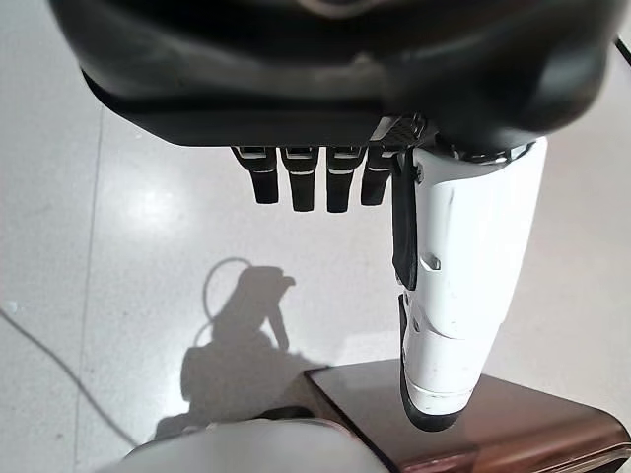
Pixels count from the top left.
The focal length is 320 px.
Say whether the point at (x=70, y=269) is located less than 900 millimetres from the camera that shot this.
Yes.
Say whether the point at (x=497, y=349) is located less than 2000 millimetres from the camera that shot this.
Yes.
Say whether the point at (x=94, y=388) is located less than 300 millimetres from the camera that shot this.
No.
Say whether the point at (x=342, y=305) is located less than 1000 millimetres from the camera that shot this.
Yes.
Say whether the point at (x=61, y=338) is located less than 1000 millimetres from the camera that shot this.
Yes.
Say whether the point at (x=28, y=159) is located less than 300 millimetres from the camera that shot this.
No.
Depth to the point at (x=374, y=267), please. (in mm)
714 millimetres.
How far is the point at (x=497, y=349) located from the point at (x=94, y=388) (mm)?
800 millimetres.
